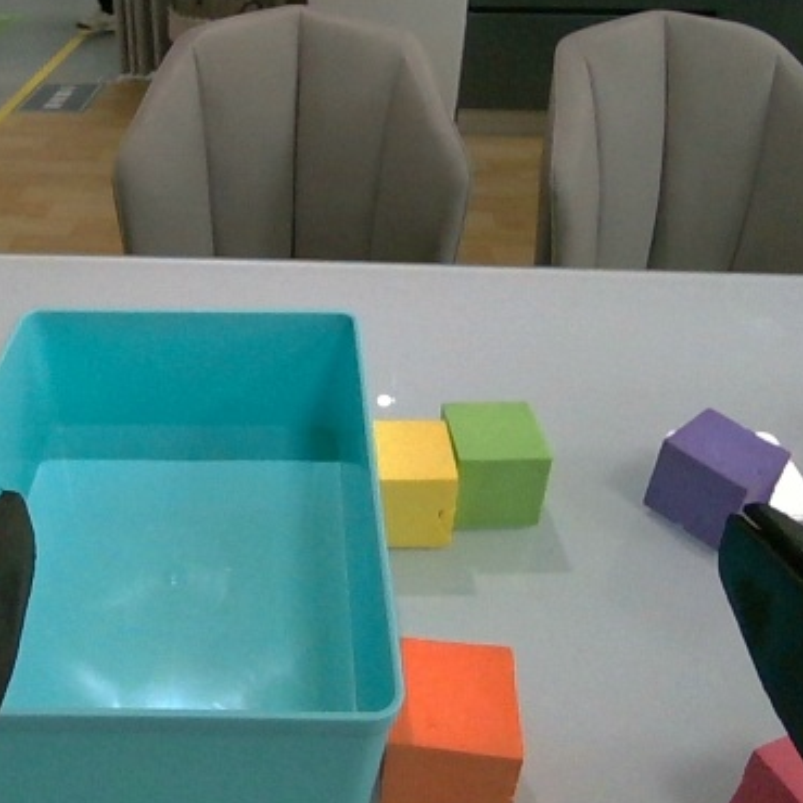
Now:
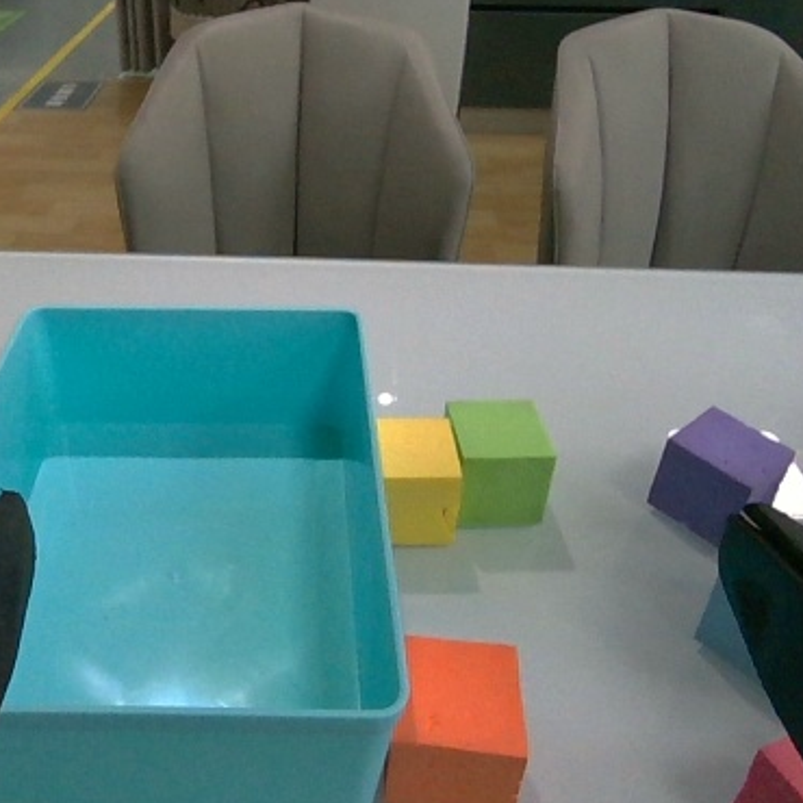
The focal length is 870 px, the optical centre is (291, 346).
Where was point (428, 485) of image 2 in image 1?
[425, 487]
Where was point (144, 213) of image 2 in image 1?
[141, 215]
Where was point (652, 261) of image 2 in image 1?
[649, 263]
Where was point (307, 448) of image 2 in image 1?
[303, 450]
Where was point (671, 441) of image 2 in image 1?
[667, 443]
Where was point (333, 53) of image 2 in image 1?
[330, 55]
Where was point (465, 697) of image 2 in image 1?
[461, 699]
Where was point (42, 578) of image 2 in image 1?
[41, 579]
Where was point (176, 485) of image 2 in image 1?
[174, 487]
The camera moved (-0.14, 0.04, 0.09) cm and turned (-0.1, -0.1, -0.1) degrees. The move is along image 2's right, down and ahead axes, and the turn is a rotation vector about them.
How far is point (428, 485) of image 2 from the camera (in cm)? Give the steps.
In image 1: (425, 487)
Lens distortion: small
With the camera's turn undone = (425, 487) rotated by (0.1, 0.1, 0.1) degrees = (426, 486)
Disparity in x = 426 - 428 = -2 px, too small to triangulate
Depth ≈ 52.8 cm
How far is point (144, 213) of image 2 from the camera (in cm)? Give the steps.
In image 1: (141, 215)
Lens distortion: small
With the camera's turn undone = (141, 215) rotated by (0.1, 0.1, 0.1) degrees = (143, 213)
Disparity in x = 143 - 144 = -1 px, too small to triangulate
Depth ≈ 106.4 cm
